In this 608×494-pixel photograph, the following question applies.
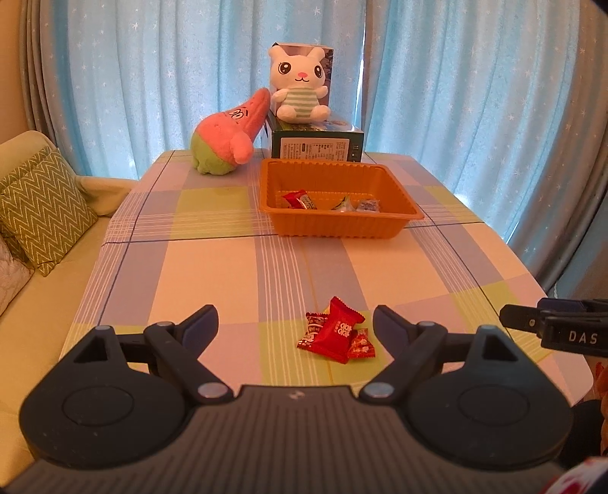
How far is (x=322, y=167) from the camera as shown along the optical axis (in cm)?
57.6

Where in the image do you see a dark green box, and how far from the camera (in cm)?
[317,147], 57.9 cm

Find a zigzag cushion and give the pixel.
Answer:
(42, 207)

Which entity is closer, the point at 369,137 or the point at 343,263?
the point at 343,263

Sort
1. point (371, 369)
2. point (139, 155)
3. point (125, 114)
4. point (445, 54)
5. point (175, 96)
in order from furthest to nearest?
point (139, 155)
point (125, 114)
point (175, 96)
point (445, 54)
point (371, 369)

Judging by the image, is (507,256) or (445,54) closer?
(507,256)

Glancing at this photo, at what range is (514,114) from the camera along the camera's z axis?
0.724 m

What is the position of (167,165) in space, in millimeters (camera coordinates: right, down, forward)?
(-338, -197, 676)

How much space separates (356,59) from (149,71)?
0.714m

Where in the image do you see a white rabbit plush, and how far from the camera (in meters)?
[298,88], 0.529 meters

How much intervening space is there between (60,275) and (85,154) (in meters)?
0.623

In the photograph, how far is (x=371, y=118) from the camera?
0.866 meters

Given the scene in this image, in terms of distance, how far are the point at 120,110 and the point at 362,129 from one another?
0.949m

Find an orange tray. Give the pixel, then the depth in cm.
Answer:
[395, 225], 45.5 cm

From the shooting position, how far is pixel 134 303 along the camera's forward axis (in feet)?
1.108

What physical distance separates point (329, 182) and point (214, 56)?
1.963 feet

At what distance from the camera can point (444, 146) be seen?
2.831 ft

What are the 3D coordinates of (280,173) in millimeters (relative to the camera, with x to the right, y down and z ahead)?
(-33, -138, 576)

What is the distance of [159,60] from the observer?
0.756 m

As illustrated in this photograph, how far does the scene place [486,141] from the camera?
830mm

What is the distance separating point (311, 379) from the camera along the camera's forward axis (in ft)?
0.931
